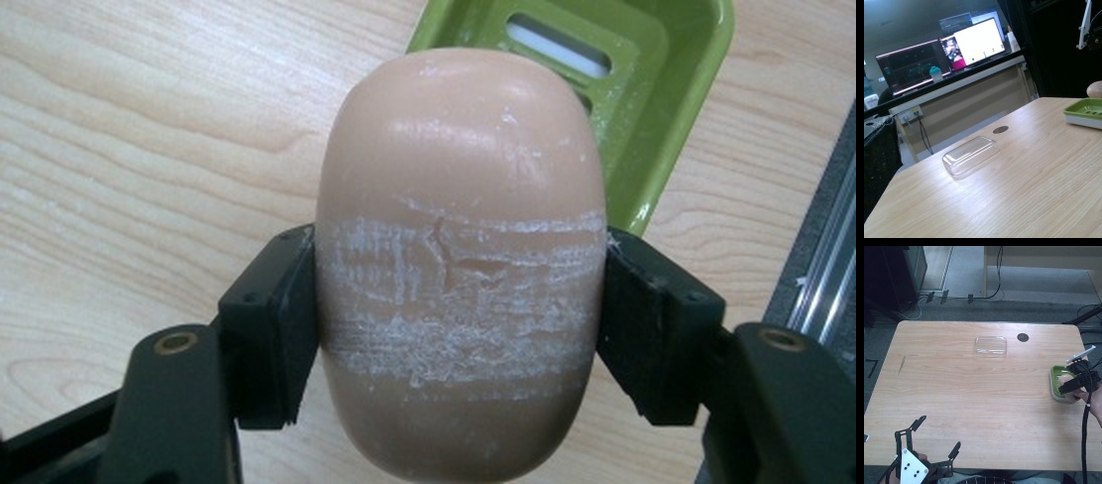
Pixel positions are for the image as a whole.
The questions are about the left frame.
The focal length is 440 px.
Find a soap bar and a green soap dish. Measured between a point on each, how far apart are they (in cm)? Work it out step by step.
Soap bar: pixel (458, 250), depth ≈ 7.2 cm
Green soap dish: pixel (649, 91), depth ≈ 15.5 cm
Offset across the image ≈ 9.2 cm
Depth offset = 15.5 − 7.2 = 8.3 cm
Total distance = √(offset across the image² + depth offset²) = √(9.2² + 8.3²) = 12.4 cm
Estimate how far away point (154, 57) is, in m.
0.167
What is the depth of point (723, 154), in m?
0.174
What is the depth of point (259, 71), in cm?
16.7
